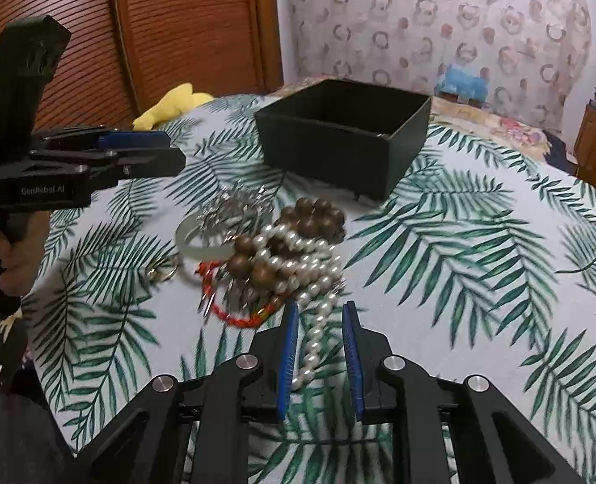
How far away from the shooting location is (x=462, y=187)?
0.692ft

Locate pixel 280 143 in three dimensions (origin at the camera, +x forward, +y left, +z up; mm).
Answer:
(231, 16, 86)

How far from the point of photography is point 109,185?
0.131m

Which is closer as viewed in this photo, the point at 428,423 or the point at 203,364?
the point at 428,423

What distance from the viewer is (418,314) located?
5.55 inches

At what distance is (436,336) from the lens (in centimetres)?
13.0

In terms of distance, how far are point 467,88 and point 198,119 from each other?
1.863 meters

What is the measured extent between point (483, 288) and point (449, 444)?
98 mm

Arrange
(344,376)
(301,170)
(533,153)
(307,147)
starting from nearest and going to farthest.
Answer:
(344,376) → (307,147) → (301,170) → (533,153)

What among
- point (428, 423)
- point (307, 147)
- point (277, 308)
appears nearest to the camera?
point (428, 423)

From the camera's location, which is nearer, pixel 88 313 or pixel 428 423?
pixel 428 423

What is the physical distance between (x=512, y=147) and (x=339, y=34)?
1601 mm

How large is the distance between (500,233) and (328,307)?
14.5 cm

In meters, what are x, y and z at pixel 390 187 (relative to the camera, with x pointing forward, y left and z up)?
(0.206, -0.072, 0.044)

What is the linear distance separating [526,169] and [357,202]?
215mm

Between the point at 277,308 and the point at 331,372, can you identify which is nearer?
the point at 331,372

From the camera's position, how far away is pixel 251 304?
0.161 metres

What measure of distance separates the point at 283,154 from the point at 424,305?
0.566 ft

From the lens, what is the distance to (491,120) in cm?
96.9

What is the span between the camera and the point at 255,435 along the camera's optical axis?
0.109 metres

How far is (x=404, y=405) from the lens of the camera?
58 mm

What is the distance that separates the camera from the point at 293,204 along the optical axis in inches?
8.62

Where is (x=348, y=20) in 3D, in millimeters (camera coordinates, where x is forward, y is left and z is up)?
(1555, -343, 1677)
